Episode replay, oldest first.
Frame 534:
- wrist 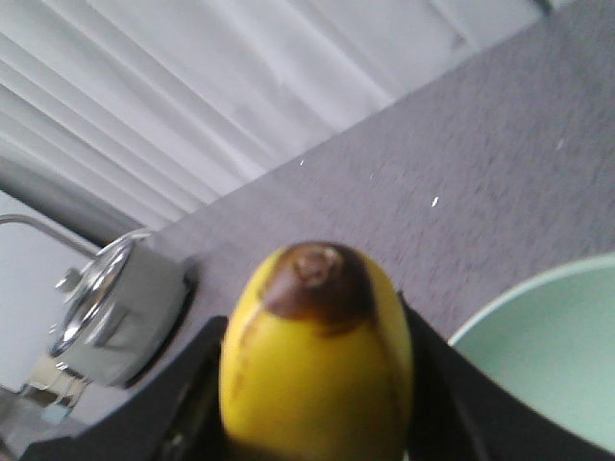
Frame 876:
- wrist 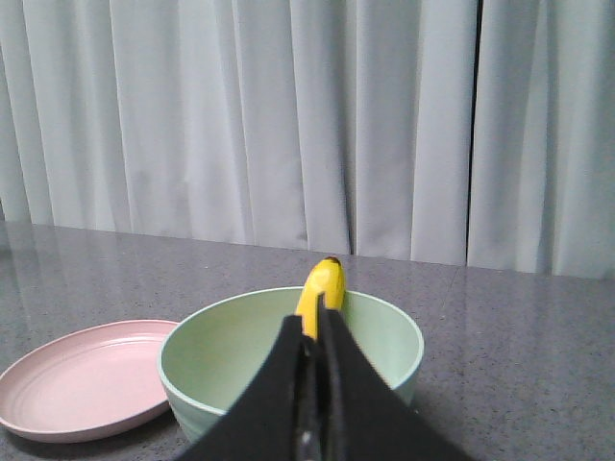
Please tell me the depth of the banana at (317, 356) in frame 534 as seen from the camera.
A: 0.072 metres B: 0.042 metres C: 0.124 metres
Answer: A
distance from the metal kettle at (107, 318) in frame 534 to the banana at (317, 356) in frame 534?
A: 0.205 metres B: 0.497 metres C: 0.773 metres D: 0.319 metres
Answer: C
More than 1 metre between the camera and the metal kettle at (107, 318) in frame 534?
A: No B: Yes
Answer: A
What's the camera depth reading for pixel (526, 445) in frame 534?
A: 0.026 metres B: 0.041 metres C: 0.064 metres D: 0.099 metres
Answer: C
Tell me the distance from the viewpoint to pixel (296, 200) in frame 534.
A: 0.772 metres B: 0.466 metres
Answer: A
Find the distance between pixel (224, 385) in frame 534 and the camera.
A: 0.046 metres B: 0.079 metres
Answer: B
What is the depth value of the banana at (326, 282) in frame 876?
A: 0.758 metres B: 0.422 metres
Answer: B
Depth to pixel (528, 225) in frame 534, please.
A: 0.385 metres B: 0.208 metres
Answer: A
